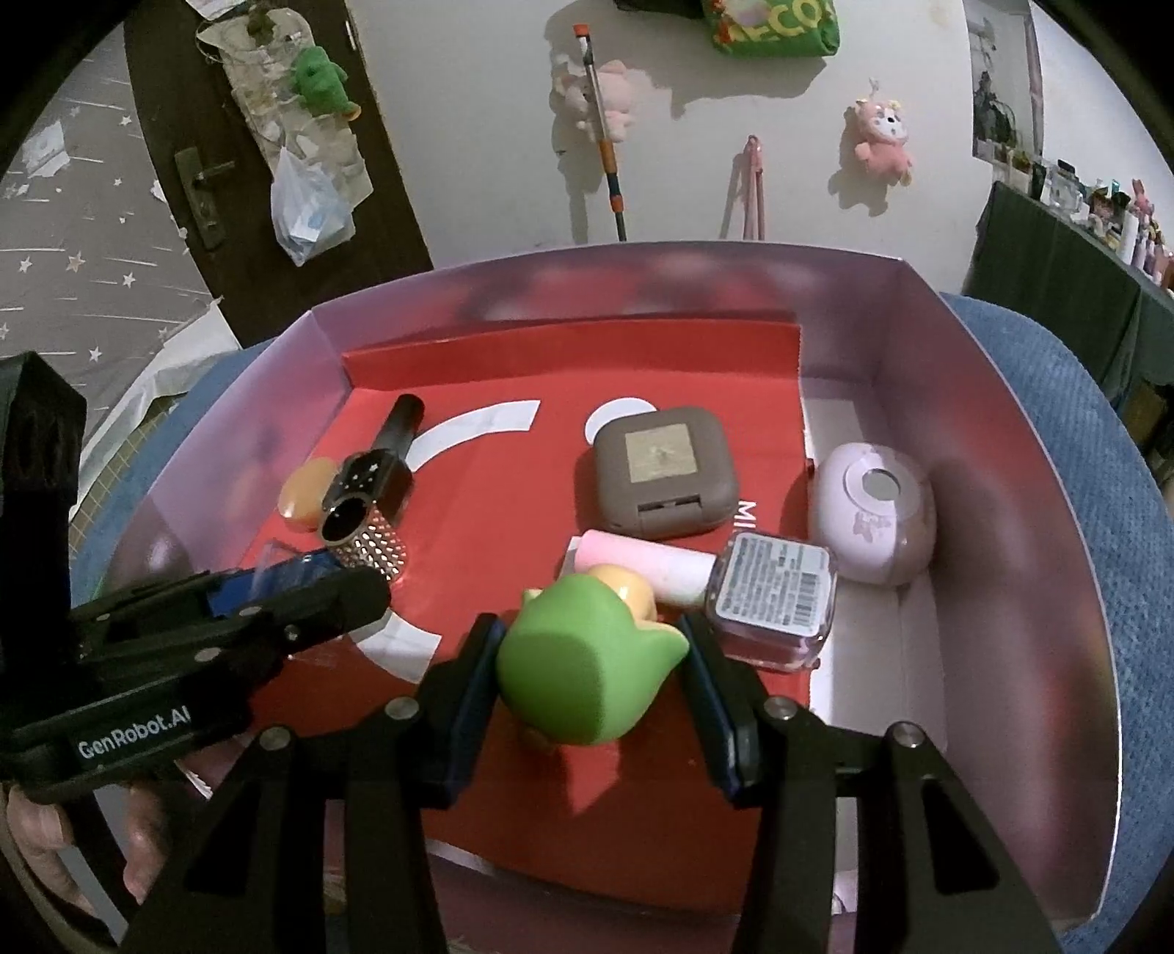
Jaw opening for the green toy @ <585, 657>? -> I'd say 3.8 cm.
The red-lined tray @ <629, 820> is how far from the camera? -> Depth: 9.8 cm.
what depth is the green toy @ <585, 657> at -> Roughly 9.2 cm.
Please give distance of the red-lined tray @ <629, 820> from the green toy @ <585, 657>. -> It comes to 5.2 cm.
